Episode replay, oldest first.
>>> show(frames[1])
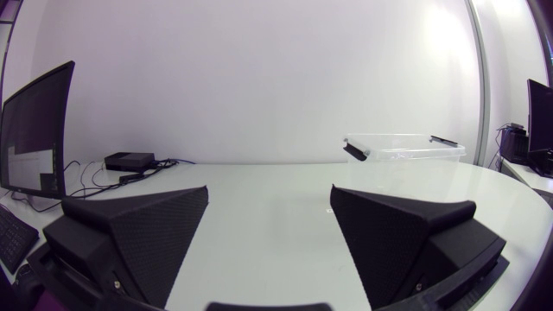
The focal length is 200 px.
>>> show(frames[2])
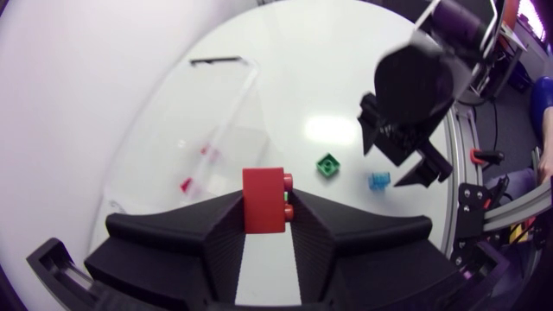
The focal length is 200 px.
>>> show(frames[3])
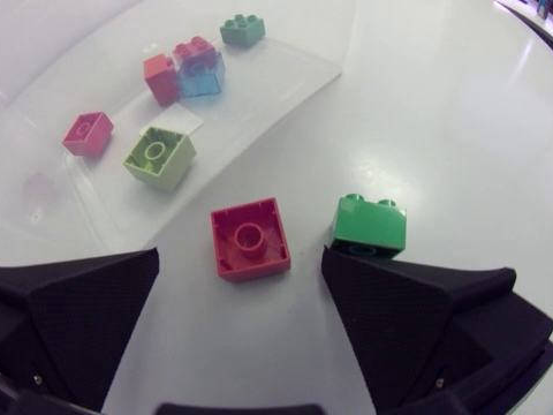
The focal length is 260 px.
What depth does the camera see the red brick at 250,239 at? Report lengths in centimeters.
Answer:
12.2 centimeters.
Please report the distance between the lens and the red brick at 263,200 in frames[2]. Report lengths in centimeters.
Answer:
9.3 centimeters.
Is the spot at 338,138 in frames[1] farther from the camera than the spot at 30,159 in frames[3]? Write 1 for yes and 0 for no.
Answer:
1
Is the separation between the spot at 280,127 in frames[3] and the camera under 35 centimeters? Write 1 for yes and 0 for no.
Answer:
1
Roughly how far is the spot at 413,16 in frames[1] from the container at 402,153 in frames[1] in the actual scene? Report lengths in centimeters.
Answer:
92.7 centimeters.
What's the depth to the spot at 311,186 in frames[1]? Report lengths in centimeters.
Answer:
57.6 centimeters.
